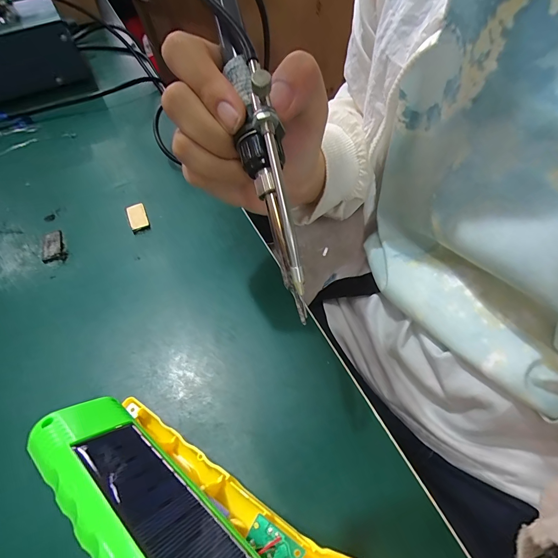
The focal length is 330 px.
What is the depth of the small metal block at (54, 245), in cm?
28.0
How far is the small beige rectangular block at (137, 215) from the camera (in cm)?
29.7
